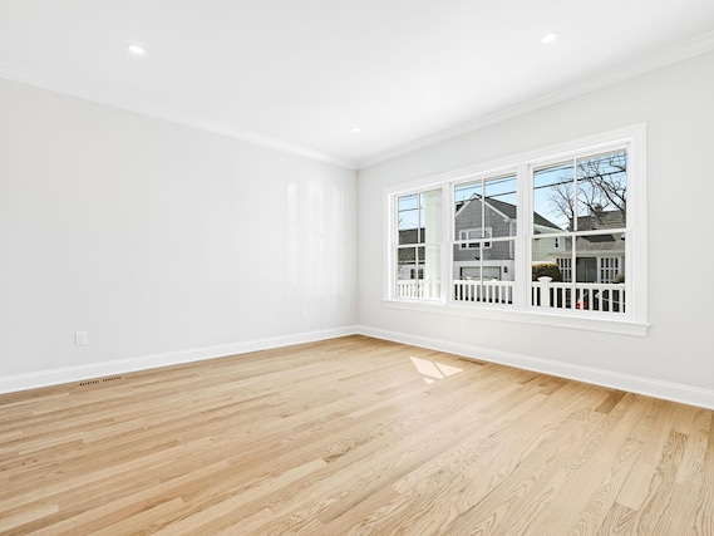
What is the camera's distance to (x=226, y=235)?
14.6 feet

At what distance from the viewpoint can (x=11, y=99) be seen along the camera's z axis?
318 cm

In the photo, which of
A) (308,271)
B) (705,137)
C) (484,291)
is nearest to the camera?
(705,137)

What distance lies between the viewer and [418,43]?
9.13 ft

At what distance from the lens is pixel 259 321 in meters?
4.74

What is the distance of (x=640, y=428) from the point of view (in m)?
2.38

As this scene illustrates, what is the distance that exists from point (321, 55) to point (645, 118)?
2728 millimetres

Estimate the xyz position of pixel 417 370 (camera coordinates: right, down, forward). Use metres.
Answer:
(0.62, 1.05, 3.75)

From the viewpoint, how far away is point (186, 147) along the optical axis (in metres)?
4.13

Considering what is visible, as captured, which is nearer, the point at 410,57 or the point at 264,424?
the point at 264,424

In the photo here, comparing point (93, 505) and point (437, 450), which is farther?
point (437, 450)

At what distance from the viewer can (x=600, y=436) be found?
229 centimetres

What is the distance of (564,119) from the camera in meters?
3.55

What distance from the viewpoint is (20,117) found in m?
3.22

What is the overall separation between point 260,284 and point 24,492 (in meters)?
3.15

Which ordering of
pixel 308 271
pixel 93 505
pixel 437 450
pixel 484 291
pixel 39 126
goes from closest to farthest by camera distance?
1. pixel 93 505
2. pixel 437 450
3. pixel 39 126
4. pixel 484 291
5. pixel 308 271

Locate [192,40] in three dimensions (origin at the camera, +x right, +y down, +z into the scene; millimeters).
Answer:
(-1228, -1697, 2761)

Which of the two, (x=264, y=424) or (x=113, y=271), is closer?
(x=264, y=424)

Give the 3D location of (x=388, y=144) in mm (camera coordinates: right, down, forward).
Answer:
(432, -1687, 5048)

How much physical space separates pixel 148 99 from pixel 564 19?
3709 mm

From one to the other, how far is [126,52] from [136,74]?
345 millimetres

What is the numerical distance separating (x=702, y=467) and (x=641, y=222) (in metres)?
1.91

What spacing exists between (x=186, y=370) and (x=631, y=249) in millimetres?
4329
